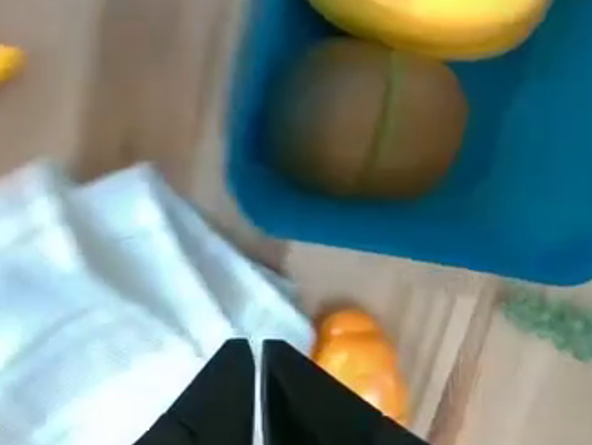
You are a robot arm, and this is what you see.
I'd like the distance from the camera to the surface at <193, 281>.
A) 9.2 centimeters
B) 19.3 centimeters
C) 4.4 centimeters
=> B
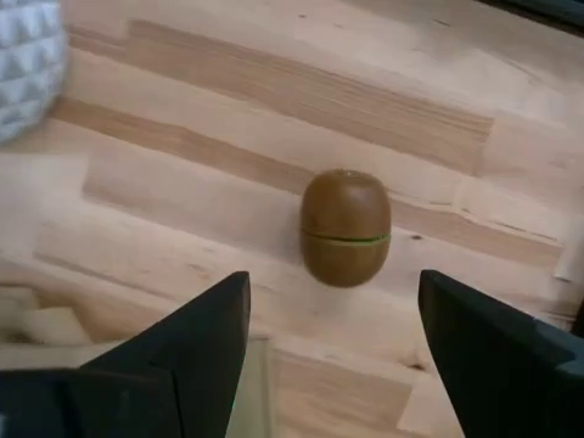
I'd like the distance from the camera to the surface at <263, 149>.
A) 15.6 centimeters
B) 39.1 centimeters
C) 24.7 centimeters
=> C
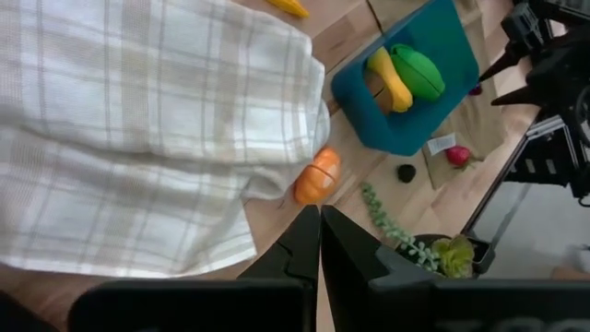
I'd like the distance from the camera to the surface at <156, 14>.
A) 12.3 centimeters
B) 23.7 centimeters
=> B
